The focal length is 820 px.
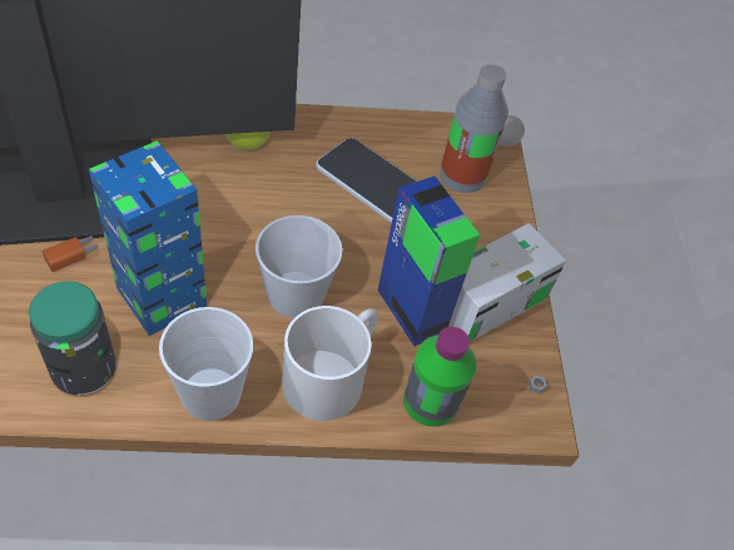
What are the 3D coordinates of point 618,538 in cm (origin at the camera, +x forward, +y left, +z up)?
(177.9, -54.0, -56.7)

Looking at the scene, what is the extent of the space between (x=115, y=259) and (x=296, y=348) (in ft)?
0.684

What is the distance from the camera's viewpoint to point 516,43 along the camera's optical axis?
2.781m

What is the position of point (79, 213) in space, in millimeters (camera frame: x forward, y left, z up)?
(950, 339, 72)

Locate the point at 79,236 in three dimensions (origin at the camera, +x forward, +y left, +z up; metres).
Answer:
(0.933, 0.333, 0.045)

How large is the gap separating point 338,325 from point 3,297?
375mm

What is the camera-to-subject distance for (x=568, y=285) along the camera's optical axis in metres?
2.184

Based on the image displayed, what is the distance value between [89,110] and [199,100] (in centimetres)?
12.1

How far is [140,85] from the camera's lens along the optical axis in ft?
2.891

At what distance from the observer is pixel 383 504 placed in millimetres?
1762

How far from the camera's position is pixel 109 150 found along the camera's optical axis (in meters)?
1.015

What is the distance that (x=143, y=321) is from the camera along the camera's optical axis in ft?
2.824

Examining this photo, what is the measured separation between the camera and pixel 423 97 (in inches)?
101.23

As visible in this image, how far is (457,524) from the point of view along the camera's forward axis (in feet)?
5.757

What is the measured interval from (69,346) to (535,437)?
1.554 ft

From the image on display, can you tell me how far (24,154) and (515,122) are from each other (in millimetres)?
605

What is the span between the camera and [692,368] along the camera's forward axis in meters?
2.067
